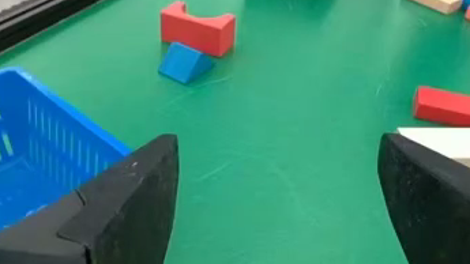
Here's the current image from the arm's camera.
Question: Is the blue block at column 185, row 64 positioned less than 4 inches from the arm's fingertips? Answer yes or no.
Answer: No

Question: Depth estimate for the red bar at column 448, row 108, please. [inches] Reply in plain English.
Answer: Estimated at 12.5 inches.

Question: The red arch block at column 207, row 33 — how far ahead of the fingertips along the approach axis, in inches? Reply in plain English.
Answer: Roughly 10.7 inches.

